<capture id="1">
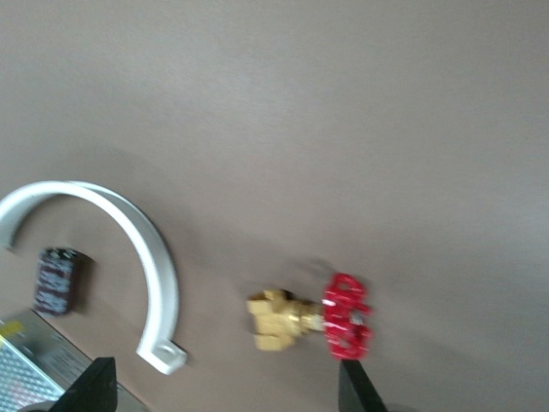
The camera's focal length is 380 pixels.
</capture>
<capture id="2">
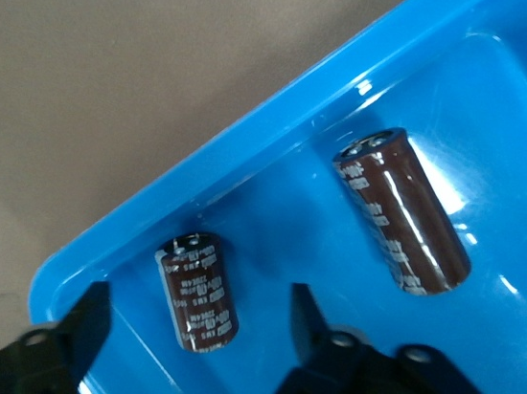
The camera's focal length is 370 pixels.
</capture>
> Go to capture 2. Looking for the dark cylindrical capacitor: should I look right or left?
Right
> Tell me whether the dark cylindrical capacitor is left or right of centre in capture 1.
Left
